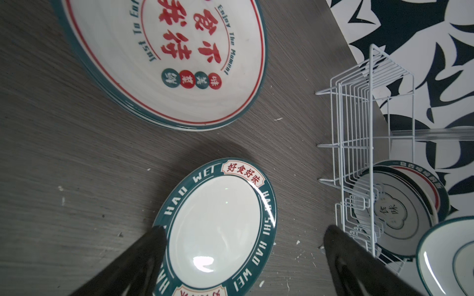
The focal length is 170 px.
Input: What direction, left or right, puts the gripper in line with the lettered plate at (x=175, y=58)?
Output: left
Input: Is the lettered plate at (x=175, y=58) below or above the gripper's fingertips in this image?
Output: above
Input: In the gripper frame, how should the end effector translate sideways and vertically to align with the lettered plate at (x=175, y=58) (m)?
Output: left by 0.067, then up by 0.084
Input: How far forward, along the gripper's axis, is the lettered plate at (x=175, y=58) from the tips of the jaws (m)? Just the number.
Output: 0.124
